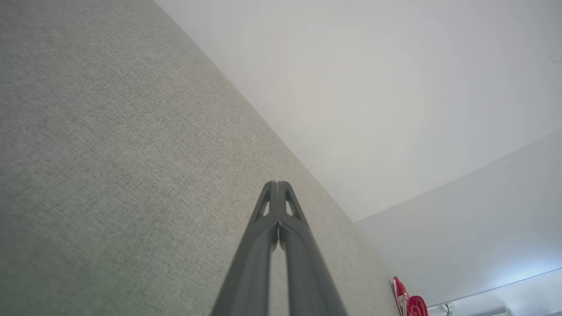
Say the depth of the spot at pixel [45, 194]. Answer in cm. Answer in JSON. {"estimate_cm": 12.3}
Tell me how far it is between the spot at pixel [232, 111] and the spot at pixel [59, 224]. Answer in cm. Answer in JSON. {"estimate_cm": 25.1}
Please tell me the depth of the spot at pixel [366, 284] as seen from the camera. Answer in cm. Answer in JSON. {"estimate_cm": 34.8}
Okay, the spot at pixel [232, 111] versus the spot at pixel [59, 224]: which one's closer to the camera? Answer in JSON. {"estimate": "spot at pixel [59, 224]"}
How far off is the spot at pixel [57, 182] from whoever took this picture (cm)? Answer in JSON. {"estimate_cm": 13.0}
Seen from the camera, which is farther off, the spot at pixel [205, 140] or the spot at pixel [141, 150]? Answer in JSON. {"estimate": "spot at pixel [205, 140]"}
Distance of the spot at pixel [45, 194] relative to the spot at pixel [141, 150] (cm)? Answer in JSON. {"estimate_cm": 7.0}
